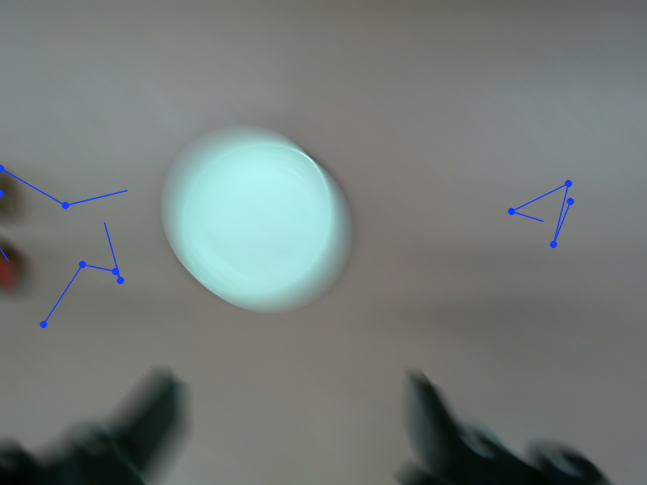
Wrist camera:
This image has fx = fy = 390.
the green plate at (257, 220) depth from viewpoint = 54 cm
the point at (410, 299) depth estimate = 56 cm
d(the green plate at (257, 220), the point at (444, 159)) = 26 cm
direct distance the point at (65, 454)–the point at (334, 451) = 58 cm
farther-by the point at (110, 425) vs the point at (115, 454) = 50 cm
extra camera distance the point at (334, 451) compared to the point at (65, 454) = 50 cm
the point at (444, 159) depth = 52 cm
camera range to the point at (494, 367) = 57 cm
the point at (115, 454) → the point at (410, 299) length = 49 cm
